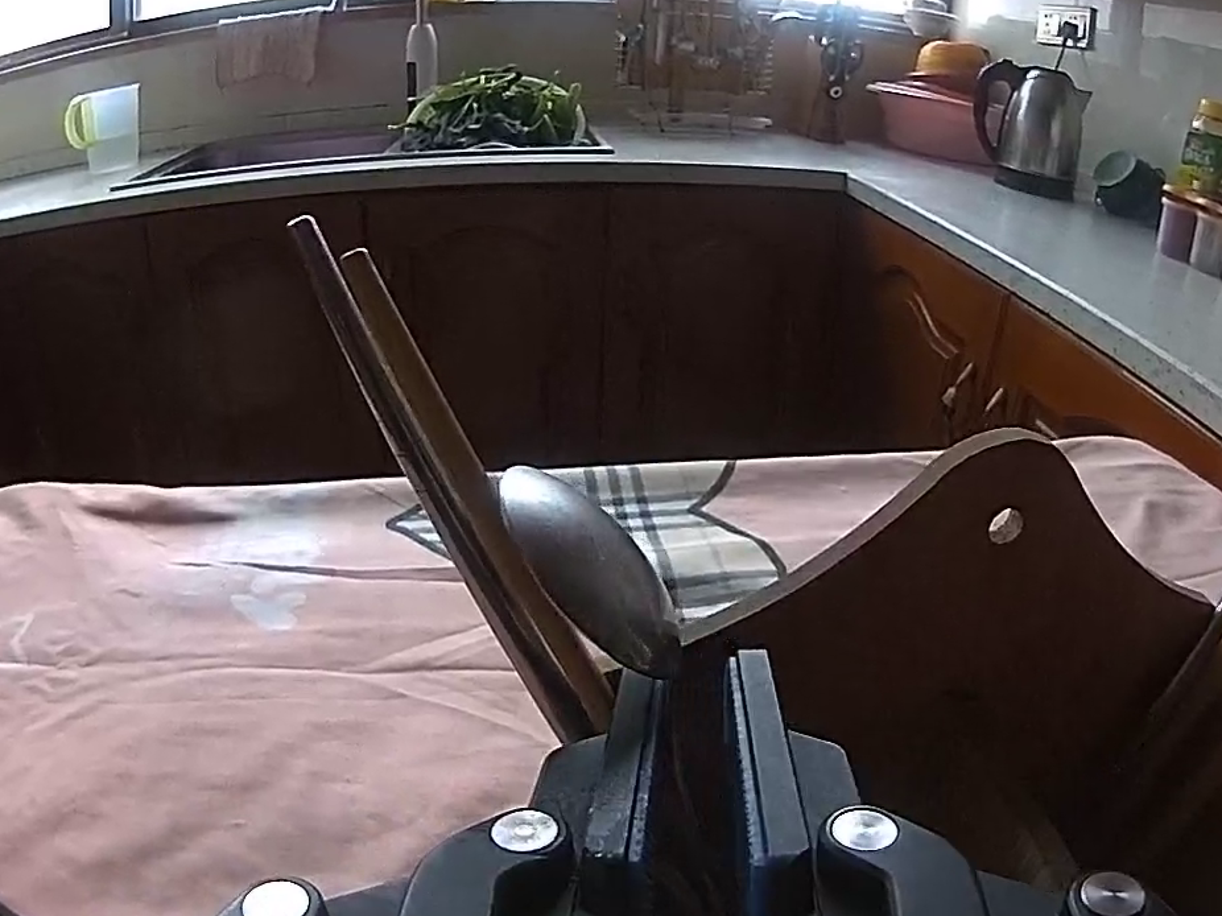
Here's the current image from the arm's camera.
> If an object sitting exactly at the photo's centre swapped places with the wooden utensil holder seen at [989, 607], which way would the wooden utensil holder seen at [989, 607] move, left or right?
left
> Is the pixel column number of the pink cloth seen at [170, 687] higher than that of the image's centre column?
no
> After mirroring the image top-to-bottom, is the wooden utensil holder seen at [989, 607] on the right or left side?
right
